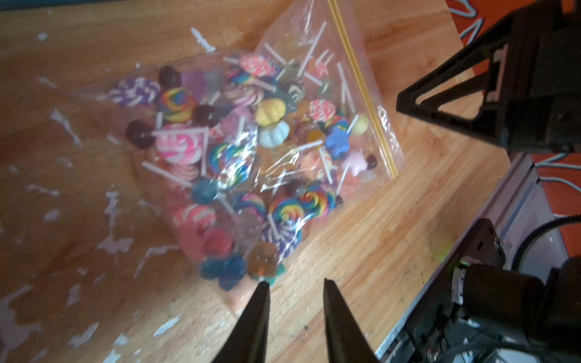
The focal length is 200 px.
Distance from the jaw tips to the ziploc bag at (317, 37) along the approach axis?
14.6 centimetres ahead.

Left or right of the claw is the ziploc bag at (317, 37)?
Right.

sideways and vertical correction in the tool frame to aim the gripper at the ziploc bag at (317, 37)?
Shift 2.0 centimetres right and 10.8 centimetres up.

